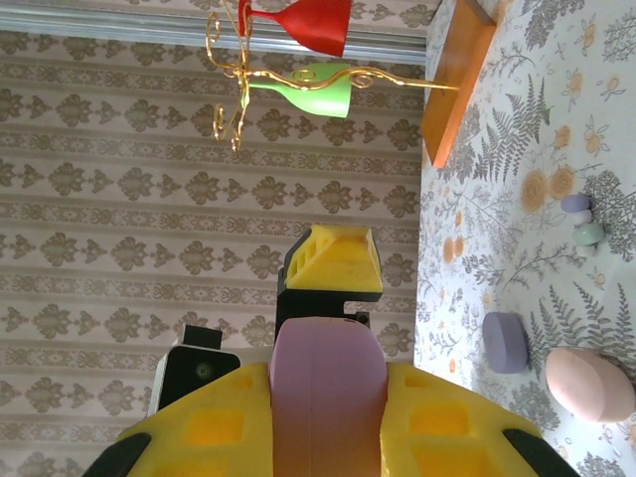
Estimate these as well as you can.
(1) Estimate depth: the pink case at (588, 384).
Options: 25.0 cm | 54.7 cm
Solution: 25.0 cm
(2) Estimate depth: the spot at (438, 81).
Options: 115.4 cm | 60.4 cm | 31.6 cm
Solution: 60.4 cm
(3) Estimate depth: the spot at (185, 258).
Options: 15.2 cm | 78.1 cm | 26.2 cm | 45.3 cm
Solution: 78.1 cm
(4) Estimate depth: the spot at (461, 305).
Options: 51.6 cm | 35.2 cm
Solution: 51.6 cm
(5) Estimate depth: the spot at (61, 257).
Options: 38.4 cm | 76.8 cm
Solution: 76.8 cm
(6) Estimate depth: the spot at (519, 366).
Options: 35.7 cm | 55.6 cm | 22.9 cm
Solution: 35.7 cm
